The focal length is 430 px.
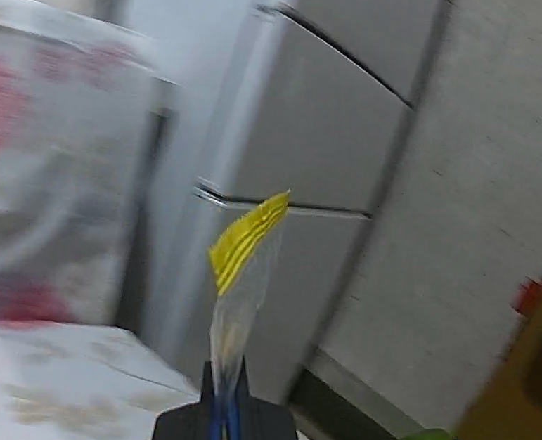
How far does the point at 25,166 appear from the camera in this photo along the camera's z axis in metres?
0.38

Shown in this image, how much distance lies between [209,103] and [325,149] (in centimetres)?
21.9

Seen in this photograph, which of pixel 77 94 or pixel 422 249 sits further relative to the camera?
pixel 422 249

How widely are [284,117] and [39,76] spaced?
33.2 cm

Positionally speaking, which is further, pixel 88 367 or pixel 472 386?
pixel 472 386

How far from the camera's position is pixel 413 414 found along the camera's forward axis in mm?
976

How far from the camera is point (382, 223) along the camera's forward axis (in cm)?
105.2

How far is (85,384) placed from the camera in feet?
1.16

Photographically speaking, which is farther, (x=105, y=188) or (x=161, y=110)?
(x=161, y=110)

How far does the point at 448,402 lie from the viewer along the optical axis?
0.93 meters

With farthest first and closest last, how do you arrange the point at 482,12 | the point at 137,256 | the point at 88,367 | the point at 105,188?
the point at 482,12 > the point at 137,256 > the point at 105,188 > the point at 88,367

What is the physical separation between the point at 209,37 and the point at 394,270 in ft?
2.30

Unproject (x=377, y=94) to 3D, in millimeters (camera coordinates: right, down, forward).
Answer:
(205, -239, 783)

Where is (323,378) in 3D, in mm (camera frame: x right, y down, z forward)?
(150, 430, 1128)

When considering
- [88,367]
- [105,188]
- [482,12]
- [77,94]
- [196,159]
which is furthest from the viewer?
[482,12]

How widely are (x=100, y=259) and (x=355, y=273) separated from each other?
74.8cm

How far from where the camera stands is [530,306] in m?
0.82

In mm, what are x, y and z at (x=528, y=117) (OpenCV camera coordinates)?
(588, -245, 844)

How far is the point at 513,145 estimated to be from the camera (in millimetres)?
868

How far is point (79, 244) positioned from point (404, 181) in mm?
794

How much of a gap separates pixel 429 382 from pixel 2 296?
941 millimetres

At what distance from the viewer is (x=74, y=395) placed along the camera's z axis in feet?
1.10

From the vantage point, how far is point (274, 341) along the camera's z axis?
0.88 m
